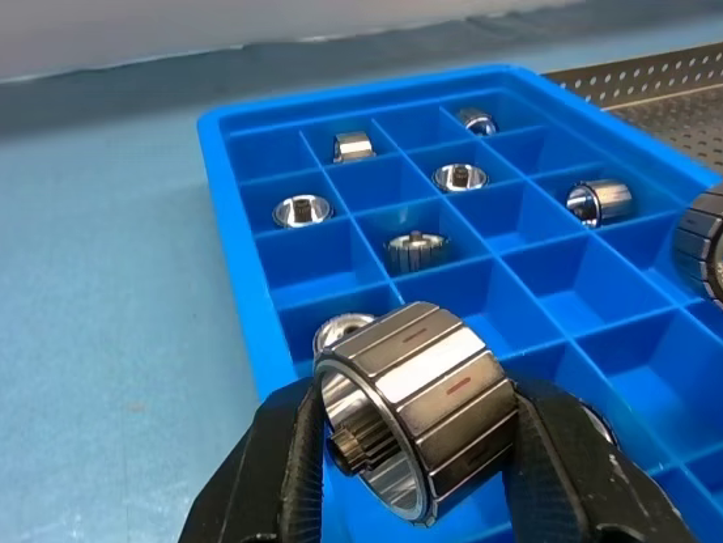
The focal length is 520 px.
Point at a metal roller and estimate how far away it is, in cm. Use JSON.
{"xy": [421, 402], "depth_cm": 7.7}
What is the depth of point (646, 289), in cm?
21.1
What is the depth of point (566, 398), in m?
0.079
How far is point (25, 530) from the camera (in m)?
0.185
